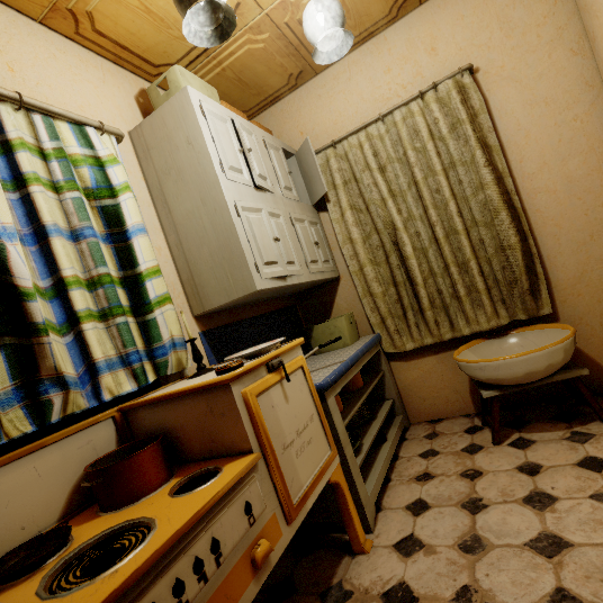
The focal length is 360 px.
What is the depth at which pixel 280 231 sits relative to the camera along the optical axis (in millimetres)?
2272

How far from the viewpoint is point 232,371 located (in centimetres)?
134

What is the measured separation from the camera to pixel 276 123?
3149 millimetres

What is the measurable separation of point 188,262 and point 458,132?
6.47 feet

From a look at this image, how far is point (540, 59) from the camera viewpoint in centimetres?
234

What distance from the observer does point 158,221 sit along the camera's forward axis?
2.08 metres

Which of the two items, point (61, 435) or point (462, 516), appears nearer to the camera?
point (61, 435)

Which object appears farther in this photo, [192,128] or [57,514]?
[192,128]

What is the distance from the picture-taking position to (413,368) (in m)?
2.90

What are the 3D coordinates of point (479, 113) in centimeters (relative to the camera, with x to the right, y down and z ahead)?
(117, -123, 241)

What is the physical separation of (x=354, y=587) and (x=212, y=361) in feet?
4.22

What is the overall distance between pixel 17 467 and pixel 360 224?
2482mm

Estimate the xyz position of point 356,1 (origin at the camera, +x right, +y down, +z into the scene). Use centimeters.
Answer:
(35, -190, 236)

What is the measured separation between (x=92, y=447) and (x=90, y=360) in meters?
0.32

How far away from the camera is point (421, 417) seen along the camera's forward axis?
292 centimetres

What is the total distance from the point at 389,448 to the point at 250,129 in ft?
7.44

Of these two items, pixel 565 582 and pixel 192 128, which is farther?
pixel 192 128

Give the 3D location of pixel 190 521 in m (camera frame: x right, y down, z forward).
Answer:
(-0.28, 0.56, 0.89)

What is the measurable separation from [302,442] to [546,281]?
6.78 ft

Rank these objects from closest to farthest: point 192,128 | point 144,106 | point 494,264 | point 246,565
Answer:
point 246,565
point 192,128
point 144,106
point 494,264

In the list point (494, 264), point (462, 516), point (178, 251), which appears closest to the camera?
point (462, 516)

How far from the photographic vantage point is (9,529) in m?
1.05

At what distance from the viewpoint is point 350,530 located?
65.7 inches
